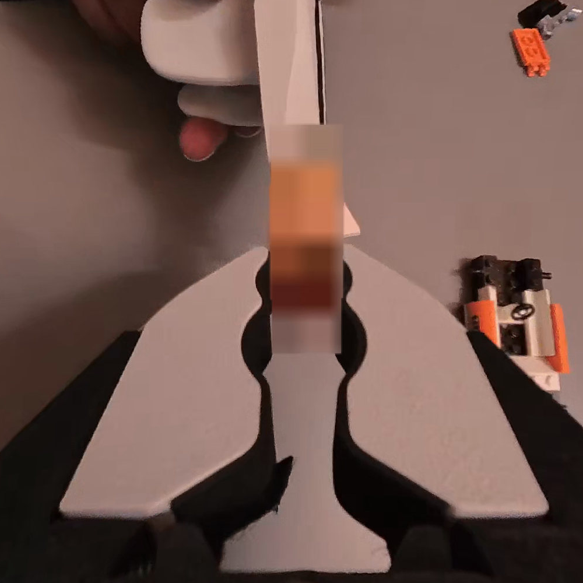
Is the surface at (250, 468) farther from the camera than the surface at (439, 72), or is it the other way around? Answer in JSON.

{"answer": "surface at (439, 72)"}

i need the depth for the surface at (206, 582)
Give it in cm. Answer in JSON.

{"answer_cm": 5.3}

Calculate the distance from the surface at (98, 347) to the surface at (406, 259). Give it in cm. Answer in JSON.

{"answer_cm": 14.6}

What depth does the camera see the surface at (473, 570) at, in cm? Answer in JSON.

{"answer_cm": 6.1}

In the actual world, the surface at (120, 34) is how far from the surface at (250, 468), in cm? Answer in JSON.

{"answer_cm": 18.6}

Note to self: check how much farther the surface at (406, 259) is from the camera than the surface at (120, 34). Give it in cm. Answer in JSON.

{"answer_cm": 4.1}

Are the camera and the surface at (98, 347) separated by more than 40 centimetres? Answer in JSON.

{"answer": false}

What's the length of the vector from the surface at (439, 72) to the surface at (206, 582), in cm? Answer in JSON.

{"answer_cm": 27.3}

